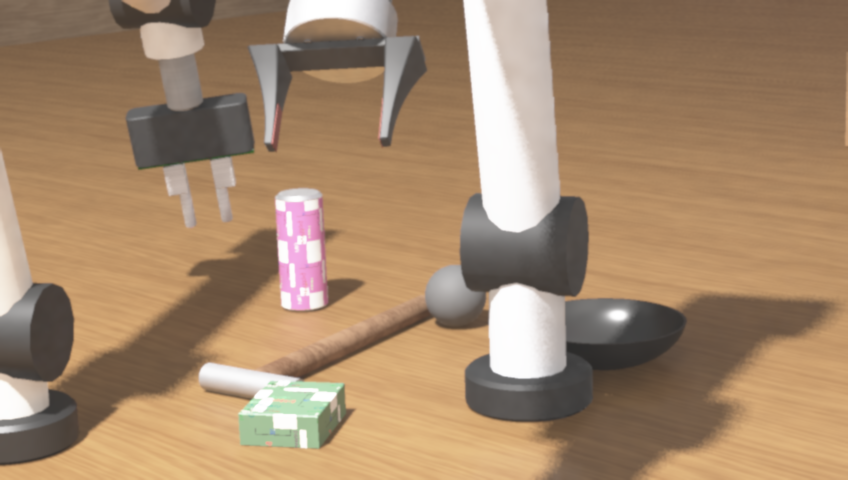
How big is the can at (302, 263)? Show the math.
Physical size ≈ 14.0 cm
Endpoints: (298, 189), (305, 312)
Size in the image = √((305 - 298)² + (312 - 189)²) = 123 px
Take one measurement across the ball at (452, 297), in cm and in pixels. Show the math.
Physical size ≈ 6.4 cm
Endpoints: (433, 276), (473, 320)
Size in the image = √((473 - 433)² + (320 - 276)²) = 59 px
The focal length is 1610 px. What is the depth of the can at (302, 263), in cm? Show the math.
Distance = focal length · physical size / size in the image = 1610 · 14.0 / 123 = 183.3 cm
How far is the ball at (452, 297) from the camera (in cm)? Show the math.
Distance = focal length · physical size / size in the image = 1610 · 6.4 / 59 = 174.6 cm
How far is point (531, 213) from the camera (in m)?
1.411
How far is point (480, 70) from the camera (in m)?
1.368
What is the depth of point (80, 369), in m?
1.643
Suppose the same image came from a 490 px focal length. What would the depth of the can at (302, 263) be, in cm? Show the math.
Distance = focal length · physical size / size in the image = 490 · 14.0 / 123 = 55.8 cm
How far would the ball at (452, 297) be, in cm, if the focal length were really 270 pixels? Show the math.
Distance = focal length · physical size / size in the image = 270 · 6.4 / 59 = 29.3 cm
